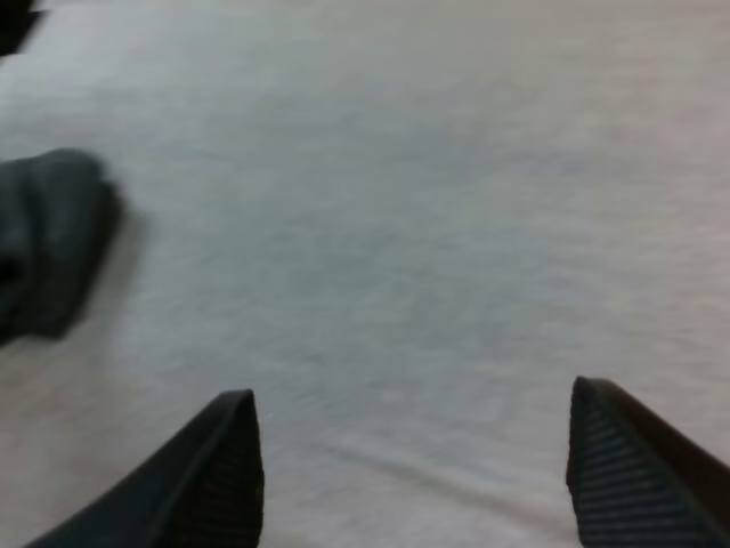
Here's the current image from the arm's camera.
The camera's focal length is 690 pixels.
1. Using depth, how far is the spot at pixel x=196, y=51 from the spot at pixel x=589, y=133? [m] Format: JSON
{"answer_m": 0.403}
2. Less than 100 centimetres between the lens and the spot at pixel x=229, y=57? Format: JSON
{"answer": true}
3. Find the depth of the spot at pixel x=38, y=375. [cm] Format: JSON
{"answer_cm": 56.8}
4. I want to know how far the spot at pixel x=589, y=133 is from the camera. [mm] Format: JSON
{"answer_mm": 543}
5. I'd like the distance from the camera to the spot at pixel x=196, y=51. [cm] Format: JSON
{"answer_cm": 71.0}
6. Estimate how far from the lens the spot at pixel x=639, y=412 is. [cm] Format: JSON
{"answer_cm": 10.3}
